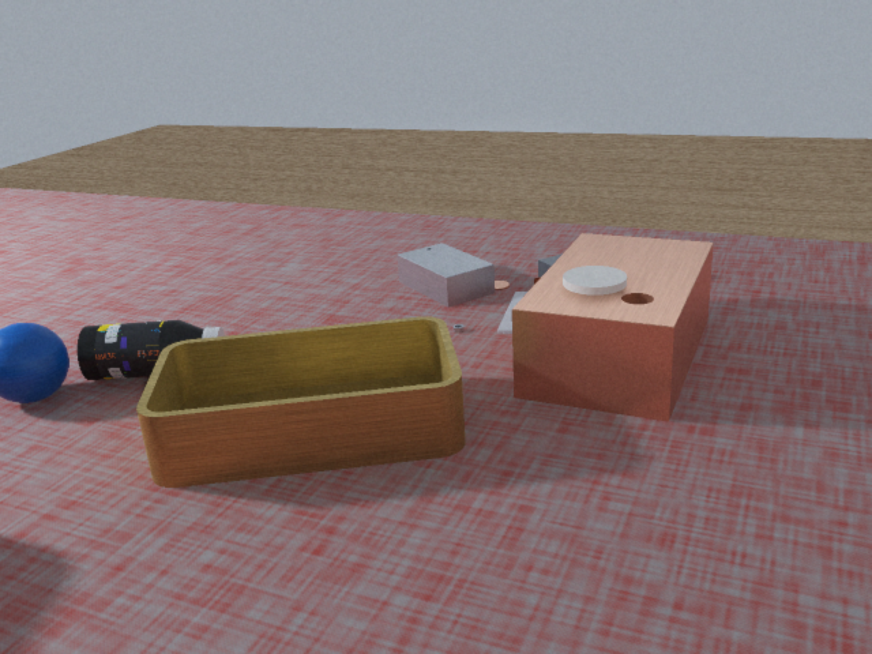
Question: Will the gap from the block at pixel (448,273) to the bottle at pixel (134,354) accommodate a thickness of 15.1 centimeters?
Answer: Yes.

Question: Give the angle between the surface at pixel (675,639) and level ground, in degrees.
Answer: 0

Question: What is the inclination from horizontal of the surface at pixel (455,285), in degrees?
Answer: 90

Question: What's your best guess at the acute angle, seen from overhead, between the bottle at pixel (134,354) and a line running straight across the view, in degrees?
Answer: 2

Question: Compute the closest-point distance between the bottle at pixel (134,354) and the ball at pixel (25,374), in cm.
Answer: 0.7

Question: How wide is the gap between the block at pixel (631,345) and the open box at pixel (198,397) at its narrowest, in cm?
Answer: 4.7

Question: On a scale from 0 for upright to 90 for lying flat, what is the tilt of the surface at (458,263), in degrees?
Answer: 90

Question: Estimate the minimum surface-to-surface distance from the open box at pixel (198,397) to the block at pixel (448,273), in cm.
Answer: 15.5

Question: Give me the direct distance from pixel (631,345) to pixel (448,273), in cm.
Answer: 28.0

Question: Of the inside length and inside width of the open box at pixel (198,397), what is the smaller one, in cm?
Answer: 11.4

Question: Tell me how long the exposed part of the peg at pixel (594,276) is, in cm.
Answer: 0.6

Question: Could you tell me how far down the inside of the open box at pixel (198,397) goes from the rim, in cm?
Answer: 4.9

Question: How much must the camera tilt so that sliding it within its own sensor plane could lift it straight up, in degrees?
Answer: 23

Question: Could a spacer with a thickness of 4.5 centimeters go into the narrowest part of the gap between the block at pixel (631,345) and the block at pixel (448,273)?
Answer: Yes.

